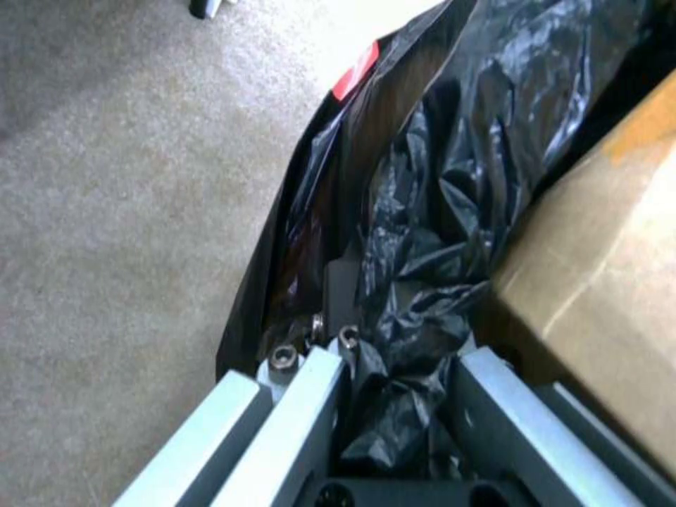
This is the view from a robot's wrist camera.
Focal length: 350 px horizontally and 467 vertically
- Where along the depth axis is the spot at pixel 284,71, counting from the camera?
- 613 millimeters
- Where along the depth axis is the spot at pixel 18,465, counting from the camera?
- 289 millimeters
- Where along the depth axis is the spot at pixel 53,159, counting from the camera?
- 375 millimeters
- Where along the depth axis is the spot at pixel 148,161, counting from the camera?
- 430 millimeters
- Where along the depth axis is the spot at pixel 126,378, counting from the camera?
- 347 millimeters
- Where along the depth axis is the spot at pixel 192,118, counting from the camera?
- 483 millimeters
